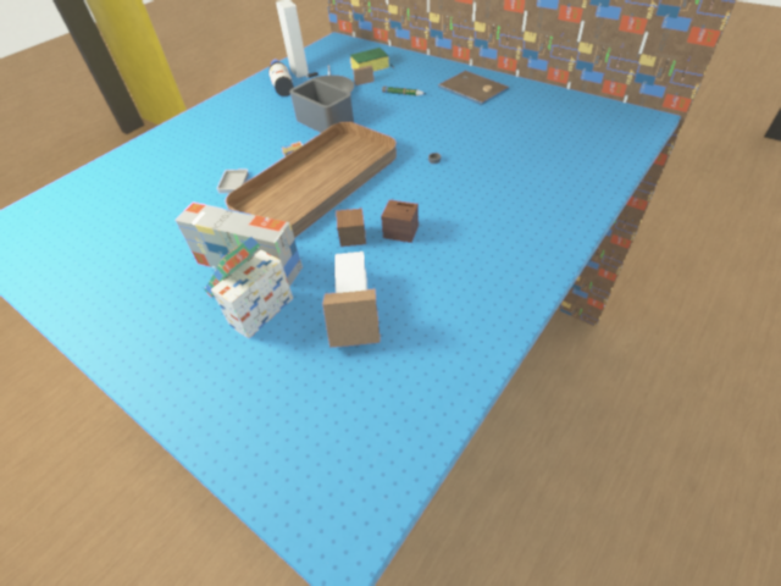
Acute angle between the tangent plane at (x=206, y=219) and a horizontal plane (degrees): 0
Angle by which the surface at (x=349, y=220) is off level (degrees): 2
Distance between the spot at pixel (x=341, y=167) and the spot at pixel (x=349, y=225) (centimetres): 27.7
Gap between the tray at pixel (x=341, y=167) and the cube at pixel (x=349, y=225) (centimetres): 6.2
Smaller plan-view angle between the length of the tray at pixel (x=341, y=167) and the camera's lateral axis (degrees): 52
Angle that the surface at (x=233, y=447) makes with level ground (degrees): 0
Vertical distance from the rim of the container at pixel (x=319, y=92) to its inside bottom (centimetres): 7.2
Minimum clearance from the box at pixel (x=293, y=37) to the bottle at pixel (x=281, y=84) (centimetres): 2.3
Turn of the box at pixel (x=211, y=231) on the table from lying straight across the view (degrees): 21
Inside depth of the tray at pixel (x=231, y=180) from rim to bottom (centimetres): 1.0
